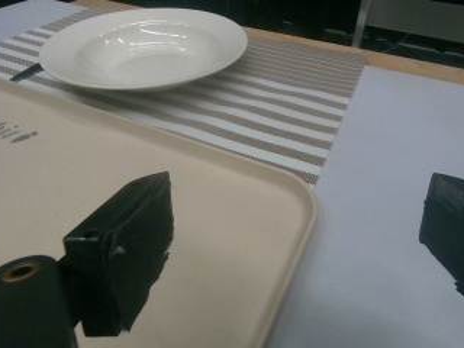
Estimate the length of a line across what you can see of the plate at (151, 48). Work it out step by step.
Real size ~ 20.6 cm
Edge pixels: (42, 49), (244, 49)
Size in the image = 244 - 42 = 202 px
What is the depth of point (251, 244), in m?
0.198
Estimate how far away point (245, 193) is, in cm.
22.8
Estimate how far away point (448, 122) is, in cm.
30.5
